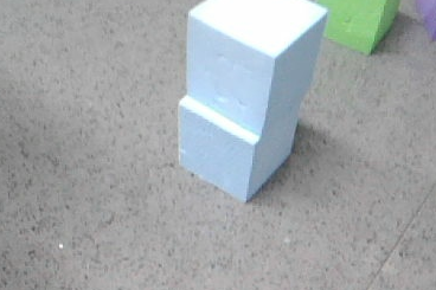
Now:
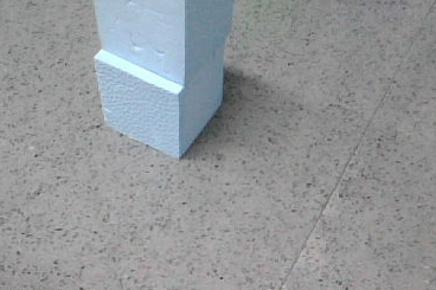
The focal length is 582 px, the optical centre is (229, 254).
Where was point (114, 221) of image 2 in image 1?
[178, 256]
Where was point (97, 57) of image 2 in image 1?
[182, 103]
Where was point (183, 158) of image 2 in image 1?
[248, 202]
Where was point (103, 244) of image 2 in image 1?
[166, 277]
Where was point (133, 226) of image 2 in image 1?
[195, 263]
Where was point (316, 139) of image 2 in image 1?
[380, 196]
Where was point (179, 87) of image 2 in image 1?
[255, 137]
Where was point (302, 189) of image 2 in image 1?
[363, 244]
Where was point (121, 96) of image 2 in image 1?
[198, 139]
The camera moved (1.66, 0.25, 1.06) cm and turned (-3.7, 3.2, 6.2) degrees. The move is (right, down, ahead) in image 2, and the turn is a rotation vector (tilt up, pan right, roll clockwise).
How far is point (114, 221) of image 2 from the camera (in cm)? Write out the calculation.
Same point in image 1: (178, 256)
Lens distortion: small
Corrected for the turn = (178, 256) rotated by (3.7, -3.2, -6.2) degrees = (143, 226)
Disparity in x = 143 - 114 = 29 px
Pixels from centre = 143 - 229 = -86 px
Depth = (focal length * move right - pixels from centre * move ahead) / disparity = (582 * 1.66 - (-86) * 1.06) / 29 = (966.12 - (-91.16)) / 29 = 1057.28 / 29 = 36.5 cm
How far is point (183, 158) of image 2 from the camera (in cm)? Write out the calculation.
Same point in image 1: (248, 202)
Lens distortion: small
Corrected for the turn = (248, 202) rotated by (3.7, -3.2, -6.2) degrees = (208, 164)
Disparity in x = 208 - 183 = 25 px
Pixels from centre = 208 - 229 = -21 px
Depth = (focal length * move right - pixels from centre * move ahead) / disparity = (582 * 1.66 - (-21) * 1.06) / 25 = (966.12 - (-22.26)) / 25 = 988.38 / 25 = 39.5 cm
